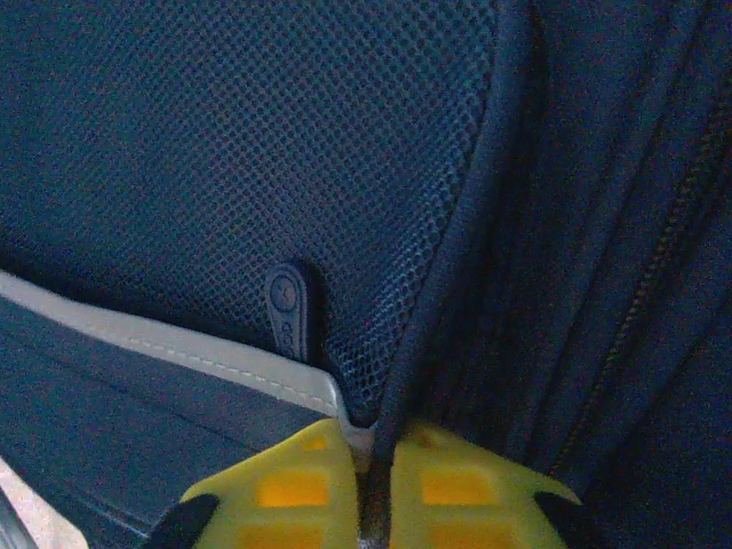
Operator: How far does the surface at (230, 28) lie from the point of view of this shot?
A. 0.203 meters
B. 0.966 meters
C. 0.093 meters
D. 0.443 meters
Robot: C
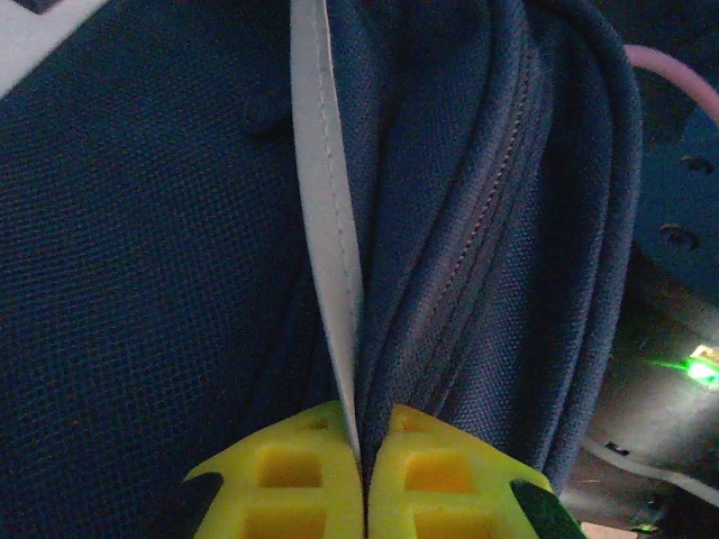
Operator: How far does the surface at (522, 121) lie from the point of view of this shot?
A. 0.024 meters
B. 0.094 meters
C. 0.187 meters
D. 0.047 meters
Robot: B
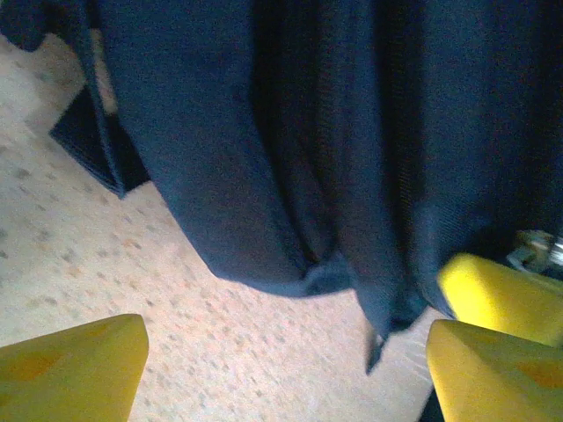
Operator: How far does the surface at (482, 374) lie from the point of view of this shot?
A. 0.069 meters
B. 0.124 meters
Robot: A
